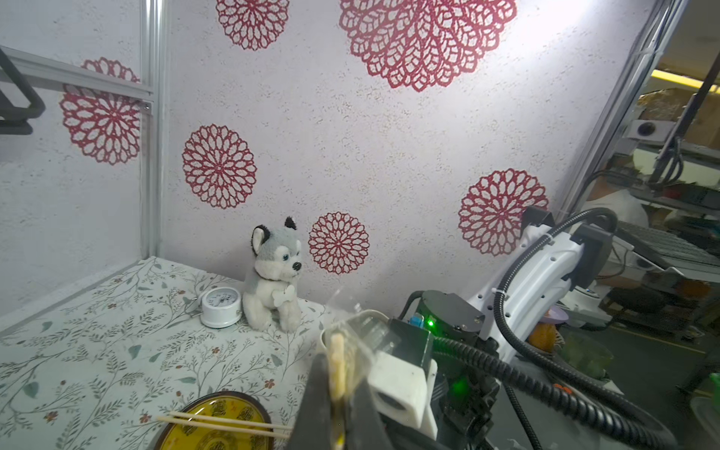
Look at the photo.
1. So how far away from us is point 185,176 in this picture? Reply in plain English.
Its depth is about 702 millimeters.
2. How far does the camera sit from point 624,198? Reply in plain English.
It's roughly 564 millimeters from the lens.
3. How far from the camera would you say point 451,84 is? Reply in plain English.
Looks like 571 millimeters.
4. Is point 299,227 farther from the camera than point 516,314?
yes
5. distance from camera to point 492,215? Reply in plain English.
Roughly 633 millimeters from the viewpoint.
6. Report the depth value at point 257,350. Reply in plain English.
The camera is 522 millimeters from point 257,350.
